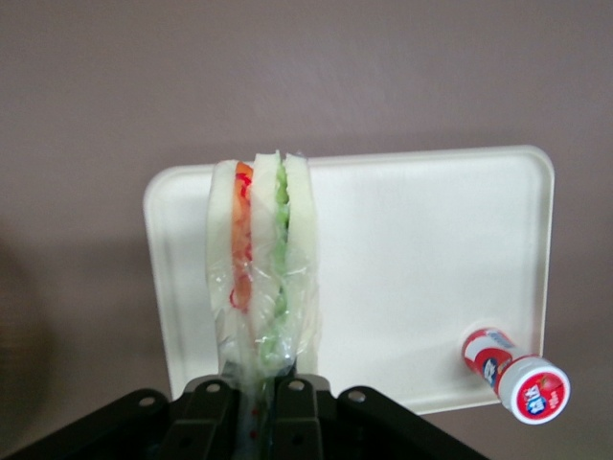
Query: So how far away from us is the sandwich at (260, 278) in this picture? Use centimetres. Round it. Spell it out.
Result: thirteen centimetres
Query: So how far away from us is the surface at (414, 350) in this picture? Use centimetres. Round it. Spell it out.
Result: thirty-eight centimetres
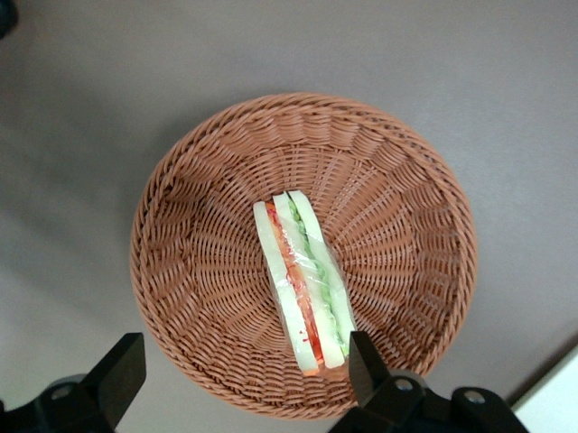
Query: So how far away from us is the sandwich at (302, 281) in this picture? Use centimetres. Round it. Spell it out.
Result: twenty-six centimetres
Query: So how far away from us is the surface at (469, 380) in this picture? Use centimetres. Round it. Spell it out.
Result: thirty-eight centimetres
